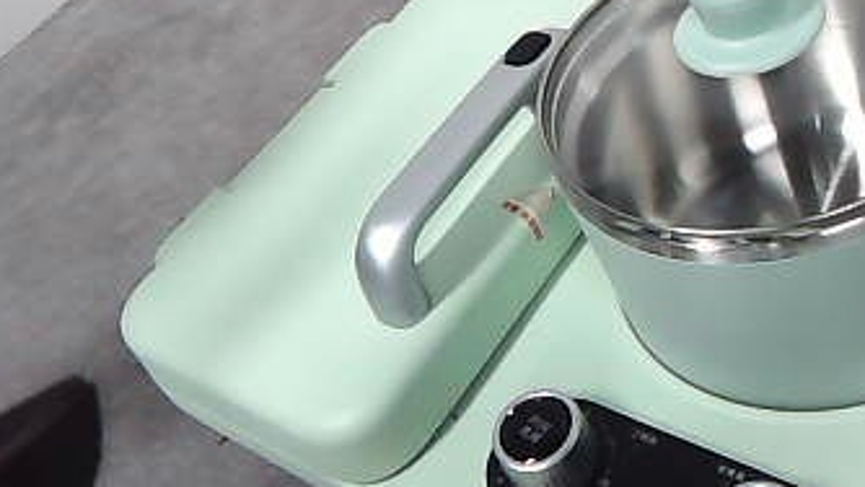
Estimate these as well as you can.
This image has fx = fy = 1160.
What forward advance puts the fingertips level with the mint-green cylindrical steamer pot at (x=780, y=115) in cm? No need to be exact. 25
do i go right to grab the mint-green cylindrical steamer pot? Yep.
